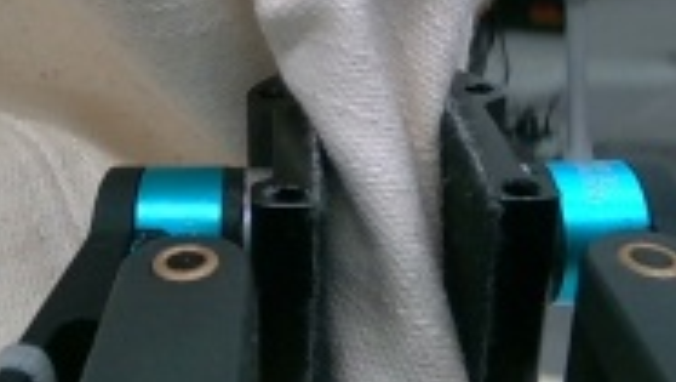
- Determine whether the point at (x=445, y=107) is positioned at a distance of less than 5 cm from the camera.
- No.
